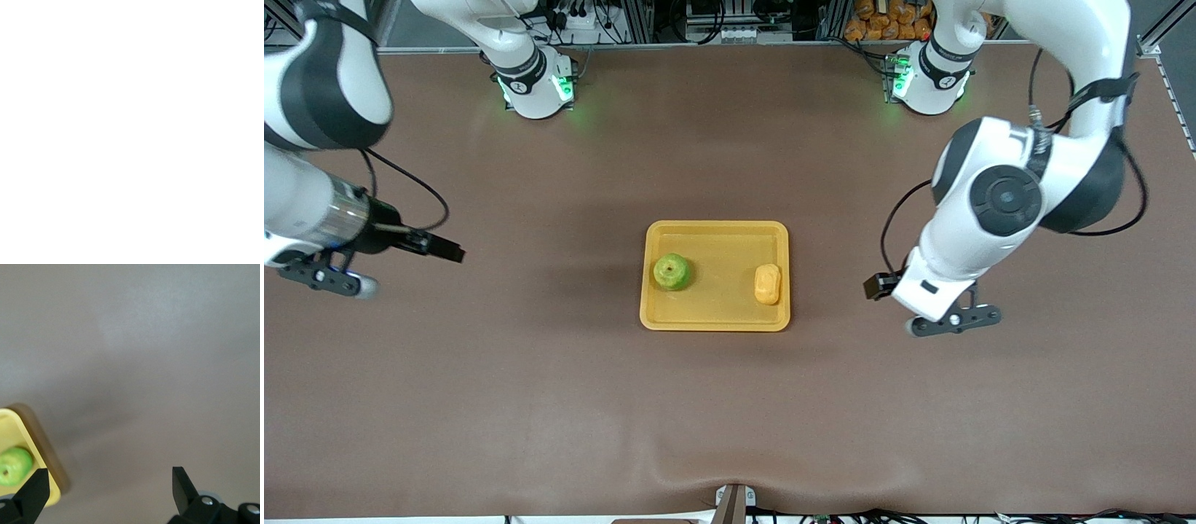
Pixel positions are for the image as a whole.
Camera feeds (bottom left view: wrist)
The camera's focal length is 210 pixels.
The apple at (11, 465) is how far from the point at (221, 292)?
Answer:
approx. 55.5 cm
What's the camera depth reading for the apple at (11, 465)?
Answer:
approx. 43.8 cm
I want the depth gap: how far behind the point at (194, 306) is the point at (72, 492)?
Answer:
approx. 11.9 cm
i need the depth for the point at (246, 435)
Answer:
approx. 48.5 cm
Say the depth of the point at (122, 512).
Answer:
approx. 54.7 cm
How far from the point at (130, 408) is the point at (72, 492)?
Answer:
approx. 27.3 cm
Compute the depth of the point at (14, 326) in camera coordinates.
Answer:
approx. 42.6 cm
